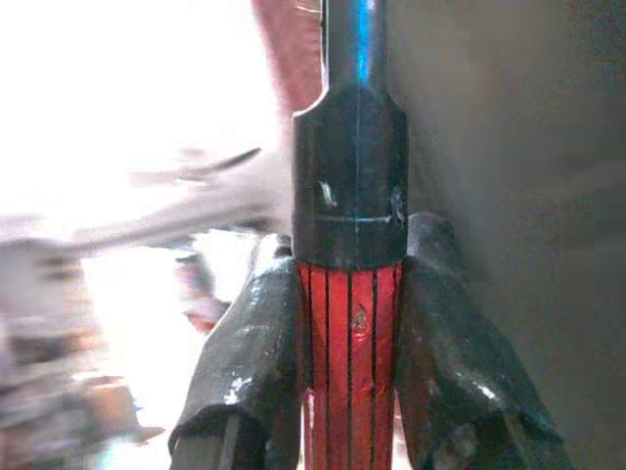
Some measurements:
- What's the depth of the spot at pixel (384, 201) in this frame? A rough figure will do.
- 7 centimeters
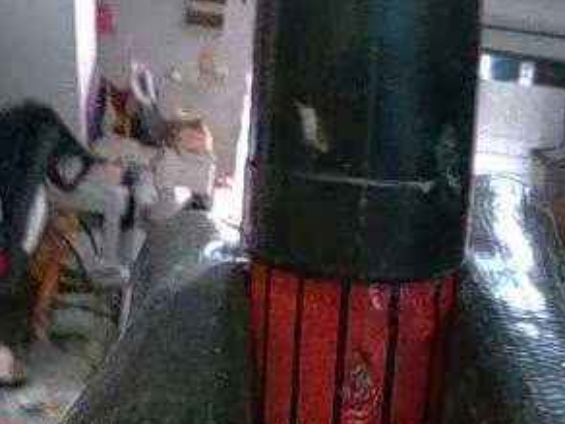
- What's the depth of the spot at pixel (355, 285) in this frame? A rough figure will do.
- 7 centimeters
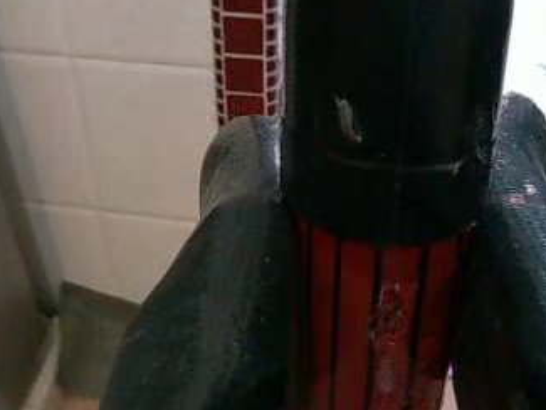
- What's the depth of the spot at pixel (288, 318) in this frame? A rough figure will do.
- 7 centimeters
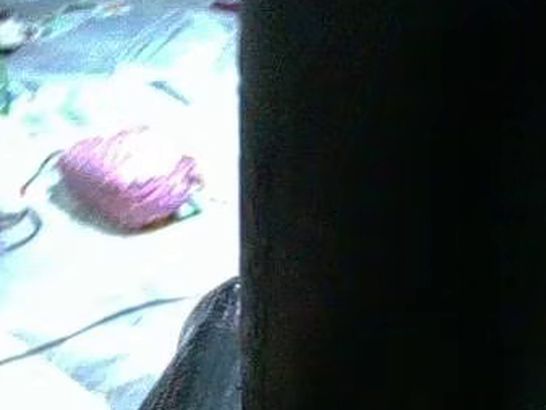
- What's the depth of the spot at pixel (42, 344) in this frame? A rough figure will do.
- 111 centimeters
